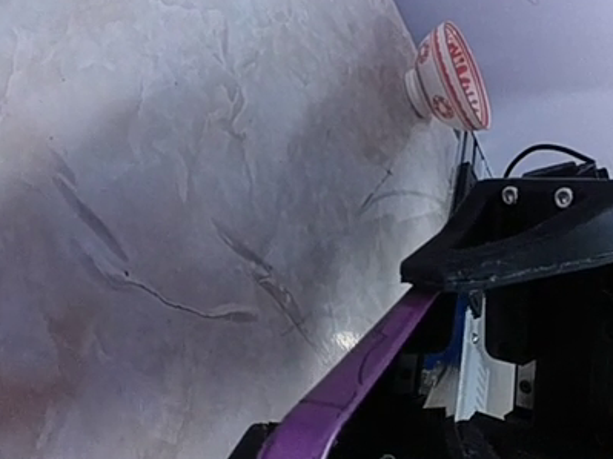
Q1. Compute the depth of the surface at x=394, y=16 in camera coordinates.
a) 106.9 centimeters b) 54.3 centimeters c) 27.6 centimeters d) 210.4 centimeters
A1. b)

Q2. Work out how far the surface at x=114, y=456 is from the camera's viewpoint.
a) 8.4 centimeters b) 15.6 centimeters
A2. b)

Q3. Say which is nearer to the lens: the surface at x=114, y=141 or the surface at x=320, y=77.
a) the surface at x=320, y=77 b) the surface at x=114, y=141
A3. b)

